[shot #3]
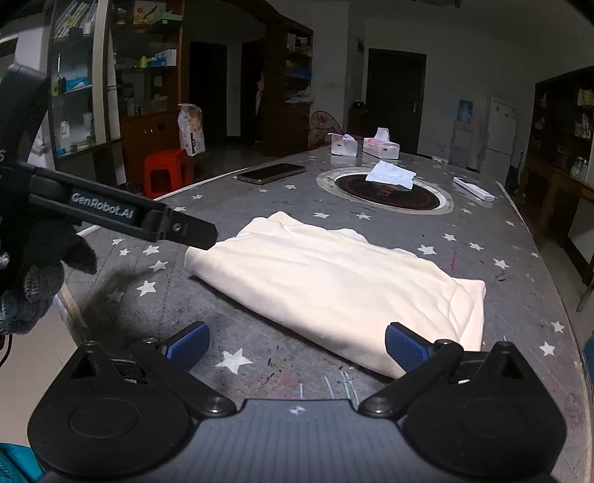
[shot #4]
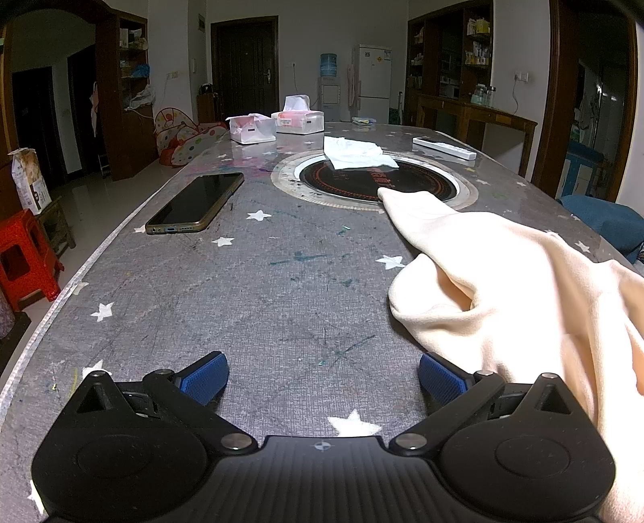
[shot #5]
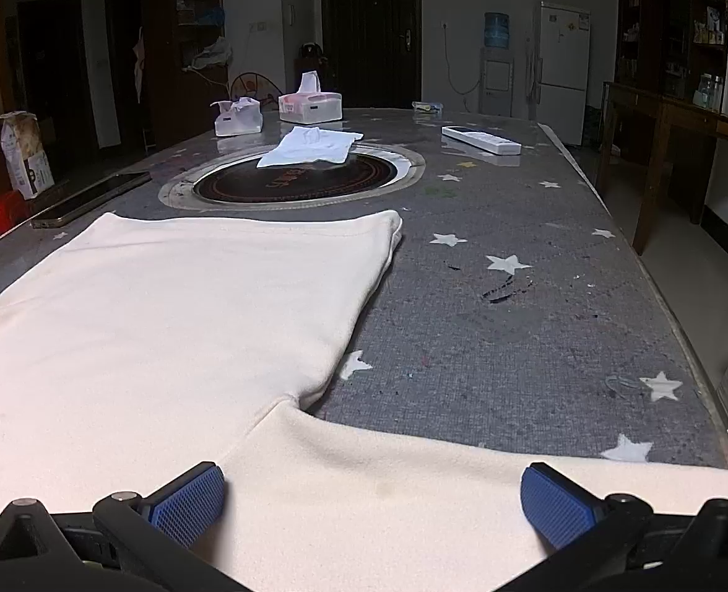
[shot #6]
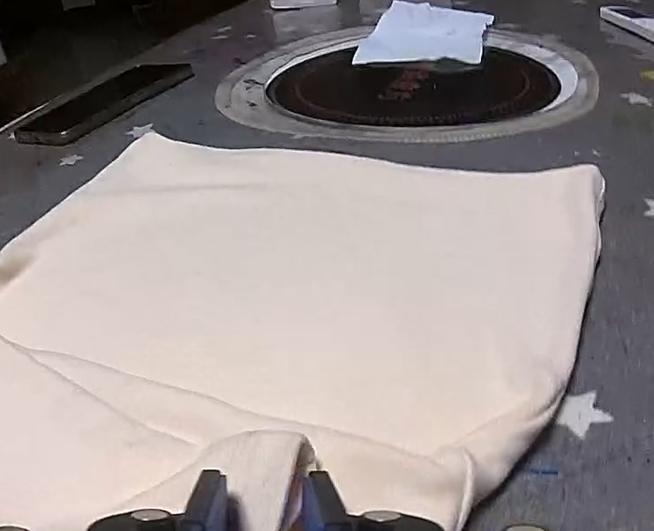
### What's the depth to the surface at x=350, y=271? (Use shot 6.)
0.28 m.

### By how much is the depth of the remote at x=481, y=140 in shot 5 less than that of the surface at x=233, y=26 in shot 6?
0.14 m.

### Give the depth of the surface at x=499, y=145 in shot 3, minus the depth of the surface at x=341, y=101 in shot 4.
-0.87 m.

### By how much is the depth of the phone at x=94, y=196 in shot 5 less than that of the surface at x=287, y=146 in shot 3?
3.43 m.

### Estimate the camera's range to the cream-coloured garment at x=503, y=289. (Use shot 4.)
0.17 m.

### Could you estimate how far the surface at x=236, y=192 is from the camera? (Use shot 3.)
0.51 m.

